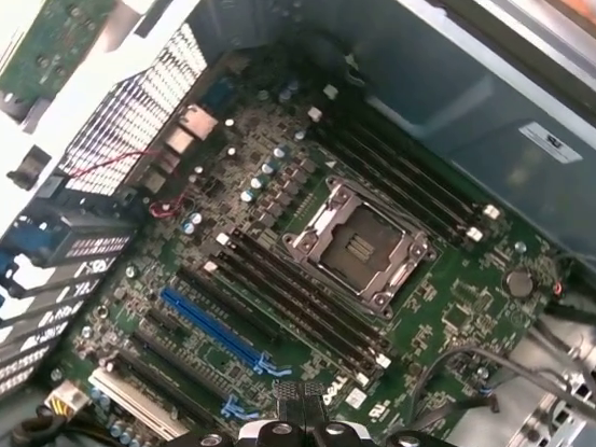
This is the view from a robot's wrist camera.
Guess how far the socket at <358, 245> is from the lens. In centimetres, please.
The camera is 33.0 centimetres from the socket at <358, 245>.
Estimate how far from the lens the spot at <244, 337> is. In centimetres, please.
Roughly 32.6 centimetres.
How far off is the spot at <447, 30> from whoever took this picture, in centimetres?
Maybe 18.3 centimetres.
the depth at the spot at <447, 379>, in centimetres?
Maybe 33.0 centimetres.
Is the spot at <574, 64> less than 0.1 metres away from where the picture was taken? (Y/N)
N
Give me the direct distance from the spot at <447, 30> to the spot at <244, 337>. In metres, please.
I get 0.246 metres.
